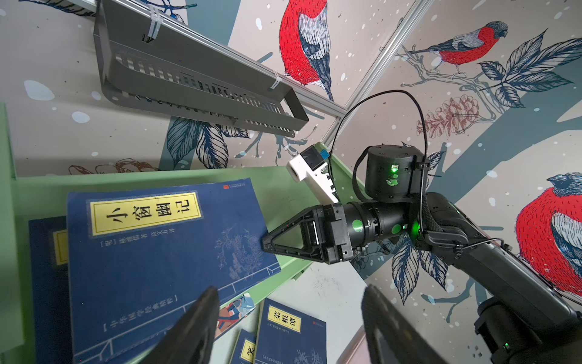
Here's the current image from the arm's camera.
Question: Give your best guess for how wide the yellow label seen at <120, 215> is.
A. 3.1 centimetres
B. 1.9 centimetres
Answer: A

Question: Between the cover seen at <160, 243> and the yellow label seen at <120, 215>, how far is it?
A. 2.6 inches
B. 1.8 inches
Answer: B

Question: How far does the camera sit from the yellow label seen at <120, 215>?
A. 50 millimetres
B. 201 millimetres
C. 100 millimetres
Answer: B

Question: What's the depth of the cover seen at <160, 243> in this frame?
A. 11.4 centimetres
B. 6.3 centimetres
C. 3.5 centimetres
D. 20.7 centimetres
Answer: D

